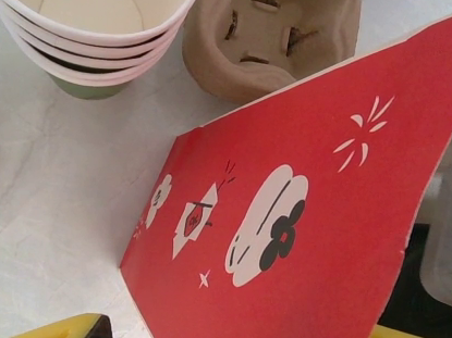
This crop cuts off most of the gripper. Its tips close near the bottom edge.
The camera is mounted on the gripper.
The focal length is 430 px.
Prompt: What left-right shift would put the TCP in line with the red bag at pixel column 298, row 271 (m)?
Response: The arm's lateral step to align the jaws with the red bag at pixel column 298, row 271 is 0.019 m to the right.

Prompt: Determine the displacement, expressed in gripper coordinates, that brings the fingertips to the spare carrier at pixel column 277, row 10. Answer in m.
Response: The TCP reaches the spare carrier at pixel column 277, row 10 after a tool-frame translation of 0.051 m to the right, 0.044 m up and 0.256 m forward.

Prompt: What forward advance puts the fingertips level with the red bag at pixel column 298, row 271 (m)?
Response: Depth-wise, along the approach, the red bag at pixel column 298, row 271 lies in front of the fingers by 0.006 m.

